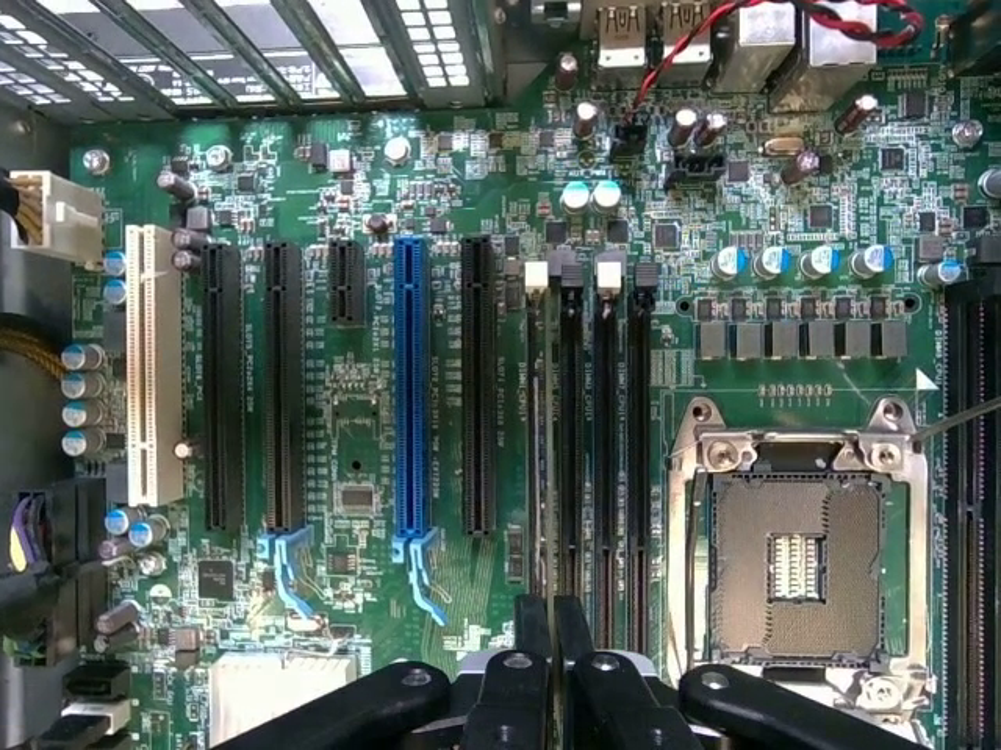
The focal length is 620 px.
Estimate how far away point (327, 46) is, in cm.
15.8
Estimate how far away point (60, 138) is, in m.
0.200
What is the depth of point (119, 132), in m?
0.200
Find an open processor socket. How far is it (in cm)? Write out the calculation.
Pixel: (790, 563)
Opposite edges: (668, 570), (926, 568)
Size in the image = √((926 - 668)² + (570 - 568)²) = 258 px
Real size ≈ 7.7 cm
Depth = focal length × real size / size in the image = 620 × 7.7 / 258 = 18.5 cm
